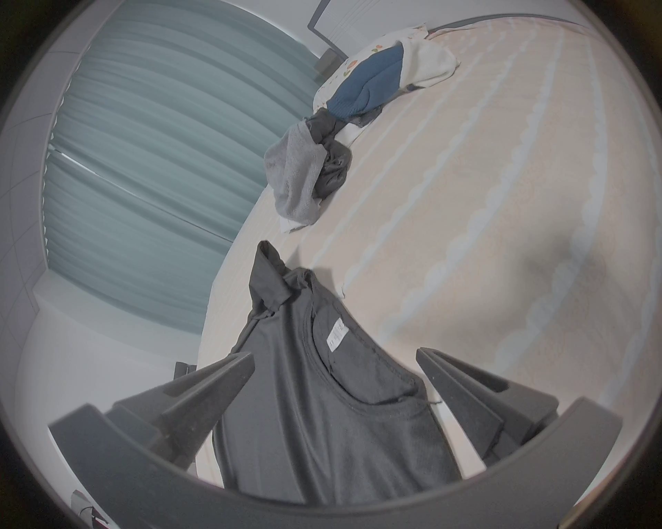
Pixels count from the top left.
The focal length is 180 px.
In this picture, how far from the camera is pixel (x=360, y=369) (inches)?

The range from the camera to pixel (x=360, y=369) is 5.7in.

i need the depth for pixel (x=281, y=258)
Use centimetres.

Measured from the camera, pixel (x=281, y=258) is 36.7cm away.

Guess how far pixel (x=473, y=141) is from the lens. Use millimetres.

Pixel (x=473, y=141) lies at roughly 133mm from the camera.

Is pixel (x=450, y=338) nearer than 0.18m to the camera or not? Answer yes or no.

Yes

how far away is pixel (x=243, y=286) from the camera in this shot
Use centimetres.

The camera is separated from pixel (x=243, y=286) by 52.4cm.

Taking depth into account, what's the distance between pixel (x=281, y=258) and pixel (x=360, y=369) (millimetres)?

Pixel (x=281, y=258) and pixel (x=360, y=369) sit about 278mm from each other.

